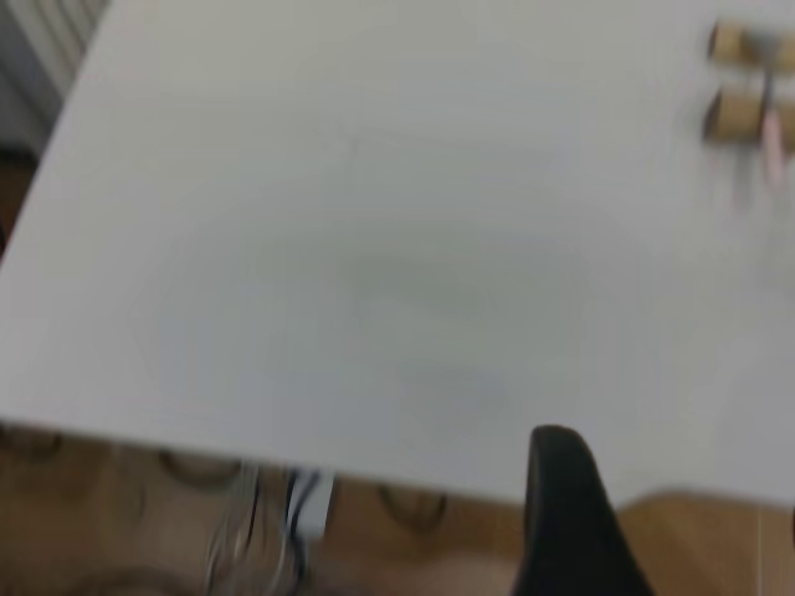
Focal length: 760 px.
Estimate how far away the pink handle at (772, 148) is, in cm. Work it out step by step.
True size ≈ 5.3 cm
Edges: (769, 111), (776, 188)
Size in the image = √((776 − 769)² + (188 − 111)²) = 77 px
Depth = focal length × true size / size in the image = 760 × 5.3 / 77 = 52.3 cm
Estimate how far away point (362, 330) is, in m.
0.50
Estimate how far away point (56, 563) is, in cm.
142.1
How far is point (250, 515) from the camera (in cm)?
145.1
